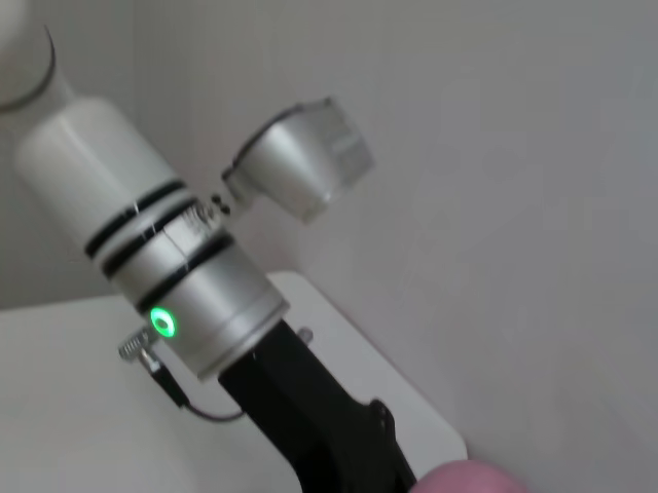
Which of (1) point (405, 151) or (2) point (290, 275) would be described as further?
(2) point (290, 275)

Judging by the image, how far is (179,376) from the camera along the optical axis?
662mm

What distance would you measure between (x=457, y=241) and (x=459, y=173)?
0.223ft

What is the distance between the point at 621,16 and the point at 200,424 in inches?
19.34

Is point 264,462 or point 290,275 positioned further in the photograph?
point 290,275

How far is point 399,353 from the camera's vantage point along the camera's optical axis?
2.345 feet

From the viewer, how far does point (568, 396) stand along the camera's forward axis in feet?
1.752

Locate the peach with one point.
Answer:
(474,479)

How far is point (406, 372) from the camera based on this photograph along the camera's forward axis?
706 mm

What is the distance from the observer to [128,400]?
0.616 meters

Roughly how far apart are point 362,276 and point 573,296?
290mm

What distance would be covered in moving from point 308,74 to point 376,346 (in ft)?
1.124

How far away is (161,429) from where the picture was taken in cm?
58.3

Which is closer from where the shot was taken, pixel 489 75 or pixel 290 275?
pixel 489 75

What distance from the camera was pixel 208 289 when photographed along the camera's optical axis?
0.342 meters

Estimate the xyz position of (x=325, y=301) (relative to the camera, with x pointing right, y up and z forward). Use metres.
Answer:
(-0.014, -0.072, 0.835)

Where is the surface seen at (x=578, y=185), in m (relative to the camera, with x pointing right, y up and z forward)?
(0.191, 0.049, 0.495)

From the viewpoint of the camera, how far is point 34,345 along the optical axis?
0.681 m
